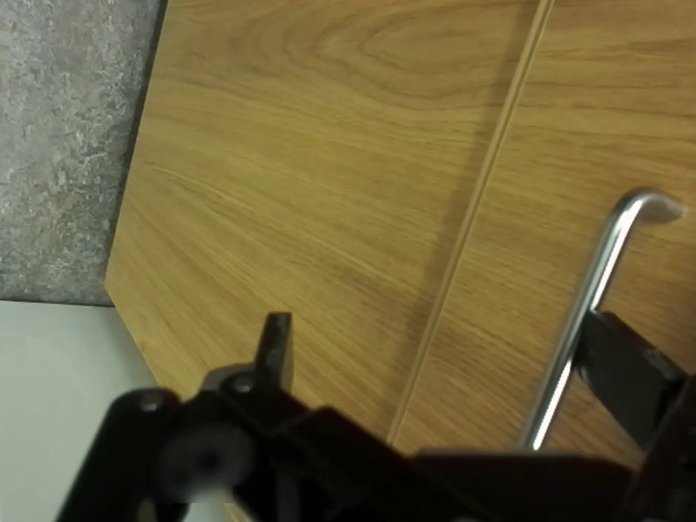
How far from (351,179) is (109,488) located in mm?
243

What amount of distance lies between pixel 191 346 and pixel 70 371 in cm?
24.1

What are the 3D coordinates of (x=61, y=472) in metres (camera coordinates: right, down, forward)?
(-0.241, 0.178, 0.440)

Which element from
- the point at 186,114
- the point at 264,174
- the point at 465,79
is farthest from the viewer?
the point at 186,114

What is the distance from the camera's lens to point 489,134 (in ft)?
0.776

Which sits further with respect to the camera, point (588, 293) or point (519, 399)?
point (519, 399)

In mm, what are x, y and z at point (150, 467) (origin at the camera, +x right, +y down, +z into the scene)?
(-34, 35, 90)

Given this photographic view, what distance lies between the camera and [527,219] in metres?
0.216

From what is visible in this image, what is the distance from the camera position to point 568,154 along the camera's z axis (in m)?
0.206

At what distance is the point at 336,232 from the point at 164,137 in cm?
35.5

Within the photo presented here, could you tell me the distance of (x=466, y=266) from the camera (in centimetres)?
23.5

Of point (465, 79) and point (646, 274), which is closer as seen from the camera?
point (646, 274)

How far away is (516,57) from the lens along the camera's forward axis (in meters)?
0.230

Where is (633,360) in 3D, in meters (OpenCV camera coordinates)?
(0.070, 0.024, 0.133)

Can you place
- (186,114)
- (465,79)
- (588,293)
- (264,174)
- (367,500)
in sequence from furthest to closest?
(186,114)
(264,174)
(465,79)
(588,293)
(367,500)

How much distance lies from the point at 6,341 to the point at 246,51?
455mm

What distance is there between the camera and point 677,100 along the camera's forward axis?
0.179 meters

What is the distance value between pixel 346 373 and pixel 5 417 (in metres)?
0.389

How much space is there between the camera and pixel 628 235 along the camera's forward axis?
174mm

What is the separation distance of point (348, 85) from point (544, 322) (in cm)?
19.2

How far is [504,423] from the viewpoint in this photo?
8.31 inches

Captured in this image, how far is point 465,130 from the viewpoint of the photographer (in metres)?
0.248

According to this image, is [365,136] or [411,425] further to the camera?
[365,136]
